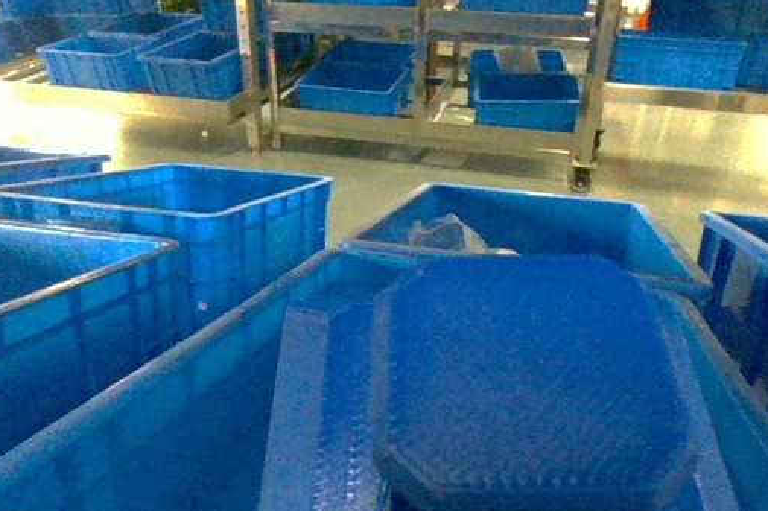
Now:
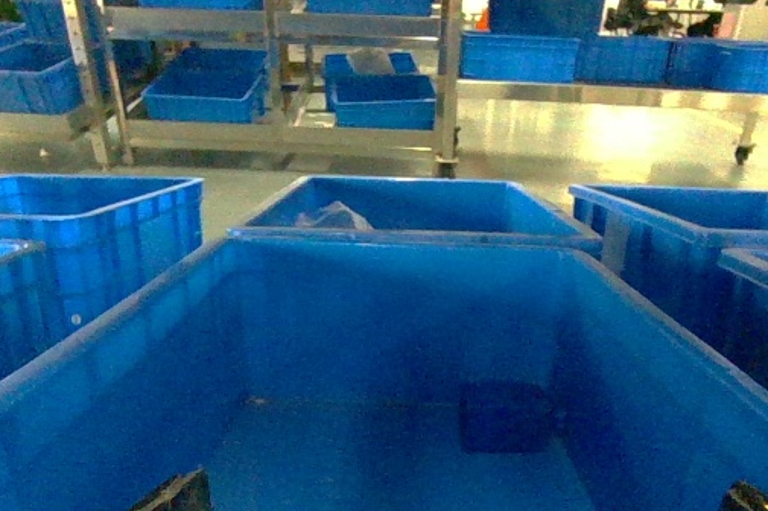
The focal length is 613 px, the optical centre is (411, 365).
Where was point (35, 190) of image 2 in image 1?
[187, 179]
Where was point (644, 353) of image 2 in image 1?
[718, 423]
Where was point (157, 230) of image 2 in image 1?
[283, 227]
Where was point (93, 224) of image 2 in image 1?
[225, 222]
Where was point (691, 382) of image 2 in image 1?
[754, 467]
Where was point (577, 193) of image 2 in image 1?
[707, 222]
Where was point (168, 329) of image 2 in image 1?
[266, 339]
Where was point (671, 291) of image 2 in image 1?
out of view
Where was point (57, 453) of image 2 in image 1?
[151, 450]
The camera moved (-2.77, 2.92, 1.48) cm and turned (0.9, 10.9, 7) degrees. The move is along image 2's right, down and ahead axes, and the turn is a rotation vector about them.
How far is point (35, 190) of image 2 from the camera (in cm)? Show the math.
Same point in image 1: (187, 179)
Lens distortion: small
With the camera's turn undone = (187, 179) rotated by (-0.9, -10.9, -7) degrees = (21, 211)
Disparity in y = 211 - 190 = 21 px
Pixels from centre = 211 - 365 = -154 px
Depth = (focal length * move down - pixels from centre * move ahead) / disparity = (613 * 2.92 - (-154) * 1.48) / 21 = (1789.96 - (-227.92)) / 21 = 2017.88 / 21 = 96.1 cm
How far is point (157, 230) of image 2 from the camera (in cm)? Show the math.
Same point in image 1: (283, 227)
Lens distortion: small
With the camera's turn undone = (283, 227) rotated by (-0.9, -10.9, -7) degrees = (139, 254)
Disparity in y = 254 - 230 = 24 px
Pixels from centre = 254 - 365 = -111 px
Depth = (focal length * move down - pixels from centre * move ahead) / disparity = (613 * 2.92 - (-111) * 1.48) / 24 = (1789.96 - (-164.28)) / 24 = 1954.24 / 24 = 81.4 cm
